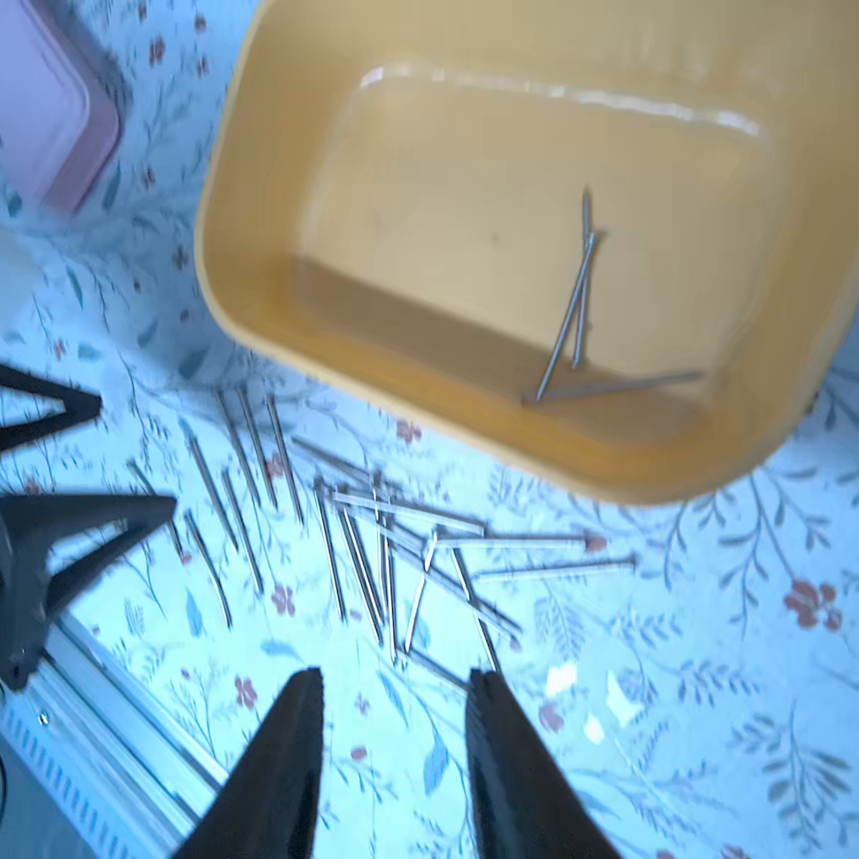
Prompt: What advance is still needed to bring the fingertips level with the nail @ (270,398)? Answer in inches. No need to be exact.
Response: 8 inches.

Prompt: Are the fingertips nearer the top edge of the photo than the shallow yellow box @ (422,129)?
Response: No.

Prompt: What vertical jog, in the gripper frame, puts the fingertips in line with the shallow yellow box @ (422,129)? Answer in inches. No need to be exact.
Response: Shift 4 inches up.

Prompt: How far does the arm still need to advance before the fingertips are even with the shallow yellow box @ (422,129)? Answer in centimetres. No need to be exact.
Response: Approximately 23 centimetres.

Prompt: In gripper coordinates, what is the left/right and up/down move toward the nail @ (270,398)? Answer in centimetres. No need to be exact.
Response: You'd move 8 centimetres to the left and 3 centimetres down.

